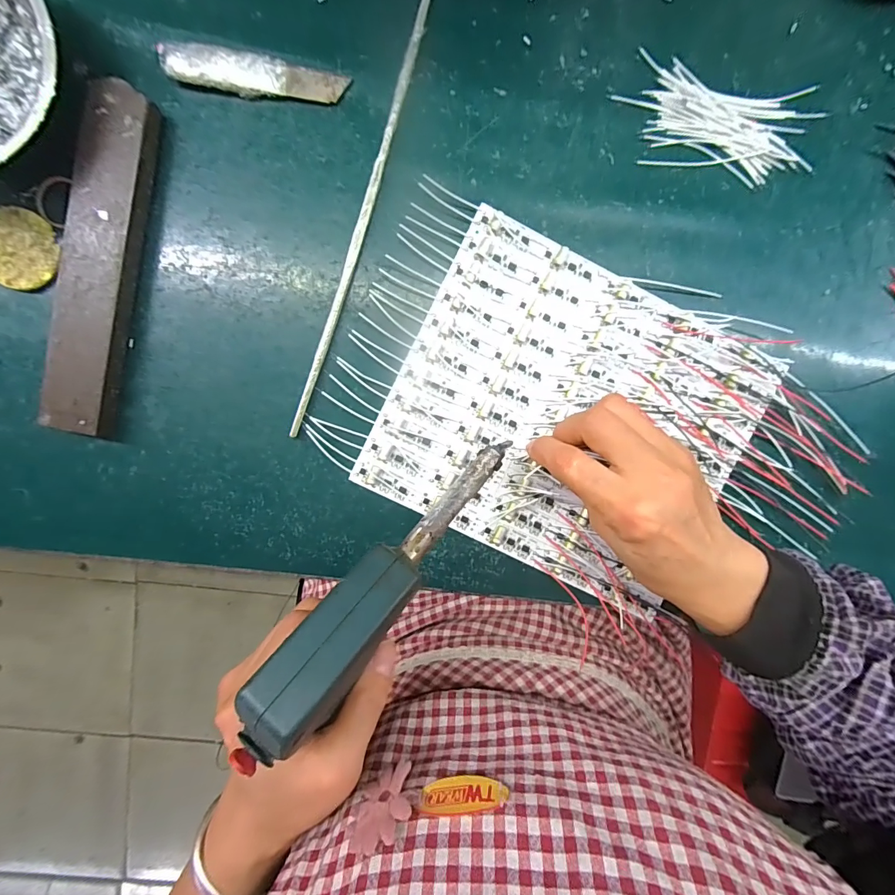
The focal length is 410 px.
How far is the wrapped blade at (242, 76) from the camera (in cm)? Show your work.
Endpoints: (157, 58), (345, 91)
Physical size ~ 11.2 cm
Size in pixels = sqrt((345 - 157)**2 + (91 - 58)**2) = 191 px
Distance = focal length * physical size / size in pixels = 410 * 11.2 / 191 = 24.0 cm
